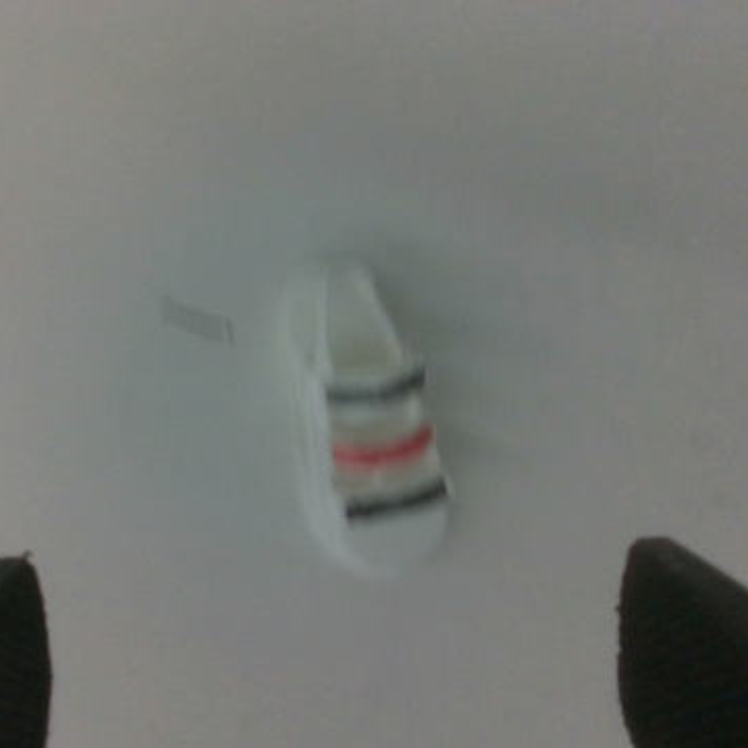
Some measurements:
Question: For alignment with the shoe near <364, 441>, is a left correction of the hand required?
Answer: no

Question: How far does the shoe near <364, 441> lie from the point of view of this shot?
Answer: around 0.340 m

